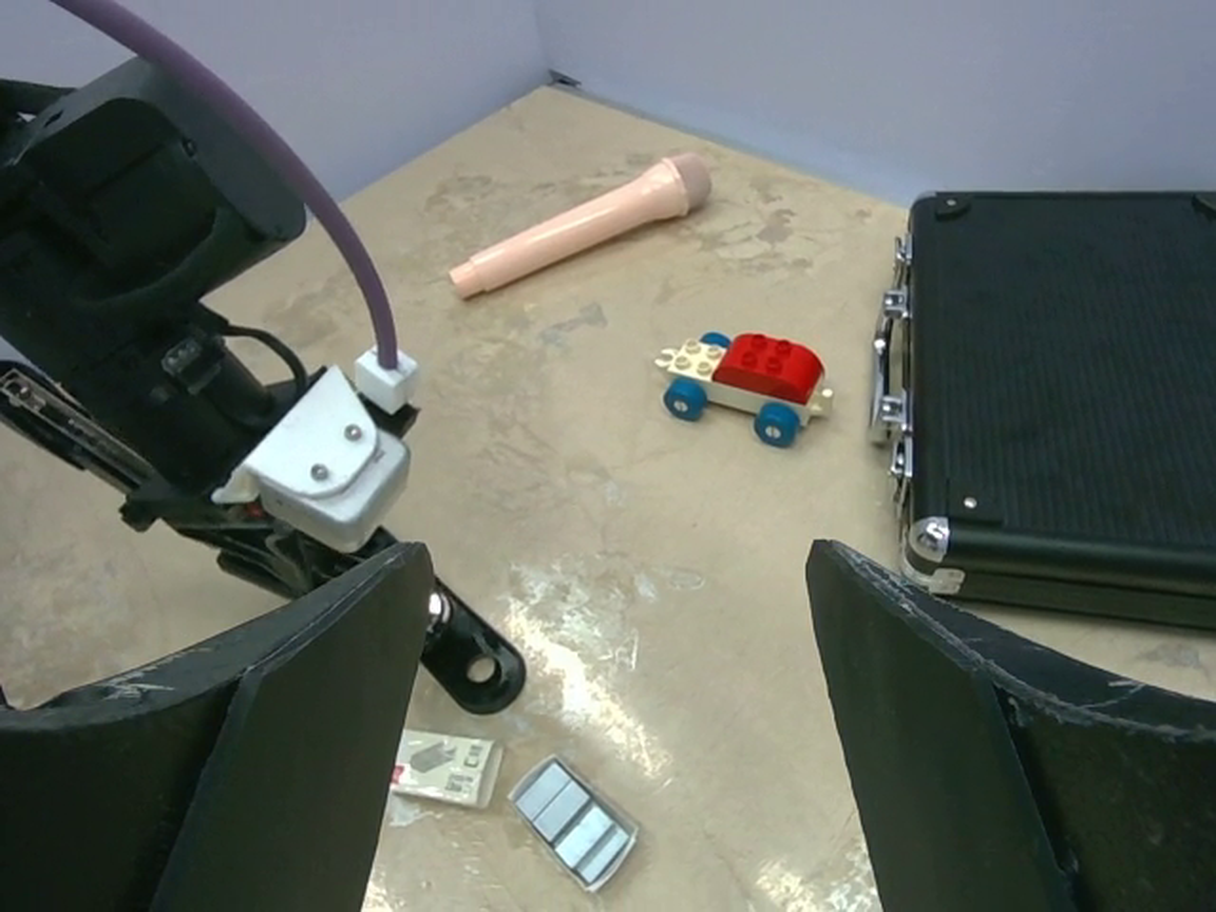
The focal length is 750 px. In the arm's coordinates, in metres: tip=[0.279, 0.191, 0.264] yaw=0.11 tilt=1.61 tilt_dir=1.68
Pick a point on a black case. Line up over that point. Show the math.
Black case: pixel (1045, 403)
Where the gripper would land: (710, 873)
Error right in the image: about 0.196 m
Error up in the image: about 0.197 m
Image right, in the arm's axes = (cos(yaw), sin(yaw)) = (cos(0.11), sin(0.11)) = (0.994, 0.110)
Image up, in the arm's axes = (-sin(yaw), cos(yaw)) = (-0.110, 0.994)
Move = error right * image right + error up * image up = 0.196 * (0.994, 0.110) + 0.197 * (-0.110, 0.994) = (0.173, 0.217) m
Goal = tip + move = (0.279, 0.191) + (0.173, 0.217) = (0.452, 0.408) m
Length of the move = sqrt(0.173^2 + 0.217^2) = 0.278 m
Lined up to begin with (within 0.02 m)? 0.278 >= 0.02, so no
